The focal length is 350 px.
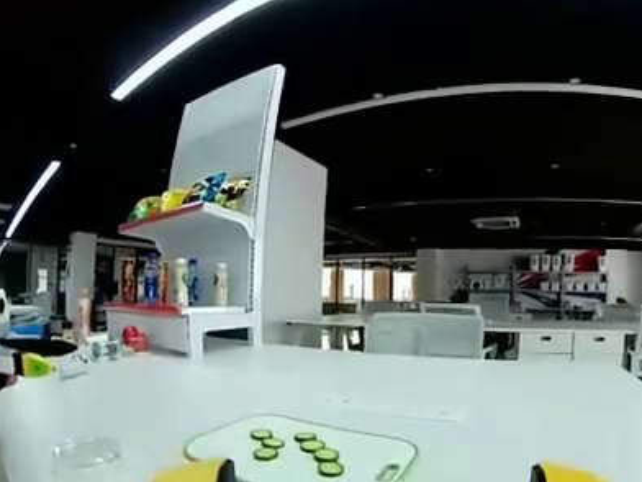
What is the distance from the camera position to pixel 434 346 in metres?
1.169

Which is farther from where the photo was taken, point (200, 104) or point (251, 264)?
point (200, 104)

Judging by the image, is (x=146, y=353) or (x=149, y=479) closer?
(x=149, y=479)

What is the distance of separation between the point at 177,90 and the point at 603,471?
3.795 m

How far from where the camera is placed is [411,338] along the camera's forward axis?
1227mm

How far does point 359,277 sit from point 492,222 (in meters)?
2.308

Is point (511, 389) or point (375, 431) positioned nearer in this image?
point (375, 431)

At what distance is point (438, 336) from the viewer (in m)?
1.174

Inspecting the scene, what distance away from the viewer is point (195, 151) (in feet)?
5.854

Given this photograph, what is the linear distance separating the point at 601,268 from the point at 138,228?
6195mm

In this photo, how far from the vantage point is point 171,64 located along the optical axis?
7.402 feet

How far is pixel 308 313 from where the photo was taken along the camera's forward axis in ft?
11.662

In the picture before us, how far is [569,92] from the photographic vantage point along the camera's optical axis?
2.307 m

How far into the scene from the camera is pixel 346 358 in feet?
3.691

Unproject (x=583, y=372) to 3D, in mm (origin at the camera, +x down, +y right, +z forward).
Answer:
(343, 716, 694)

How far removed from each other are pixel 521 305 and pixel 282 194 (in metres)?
4.256

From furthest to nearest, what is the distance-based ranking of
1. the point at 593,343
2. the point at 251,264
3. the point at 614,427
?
the point at 593,343, the point at 251,264, the point at 614,427

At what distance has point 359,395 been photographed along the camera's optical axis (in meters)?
0.667

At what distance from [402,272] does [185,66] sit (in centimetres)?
428.0

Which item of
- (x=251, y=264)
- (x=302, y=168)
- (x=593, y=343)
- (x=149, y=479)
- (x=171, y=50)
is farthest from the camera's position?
(x=302, y=168)

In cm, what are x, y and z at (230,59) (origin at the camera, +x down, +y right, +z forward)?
(-161.0, -85.7, 269.1)

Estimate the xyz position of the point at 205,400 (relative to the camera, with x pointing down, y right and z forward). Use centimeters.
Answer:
(30.8, -24.7, 62.0)

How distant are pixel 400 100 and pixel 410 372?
2610 mm
